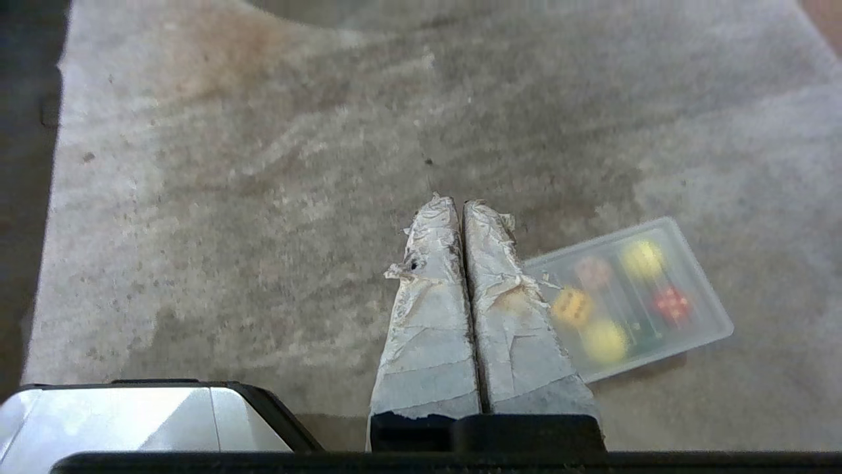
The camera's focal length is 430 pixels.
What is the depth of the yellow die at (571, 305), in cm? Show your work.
Actual span: about 5.3 cm
Edges: (556, 298), (589, 314)
Span in pixels = sqrt((589 - 556)^2 + (314 - 298)^2) = 37 px
Distance = focal length * actual span / span in pixels = 430 * 5.3 / 37 = 61.6 cm
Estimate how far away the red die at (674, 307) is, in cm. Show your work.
Actual span: about 5.1 cm
Edges: (659, 292), (685, 318)
Span in pixels = sqrt((685 - 659)^2 + (318 - 292)^2) = 37 px
Distance = focal length * actual span / span in pixels = 430 * 5.1 / 37 = 59.3 cm
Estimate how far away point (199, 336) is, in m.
0.705
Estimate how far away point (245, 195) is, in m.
0.786
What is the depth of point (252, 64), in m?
0.891
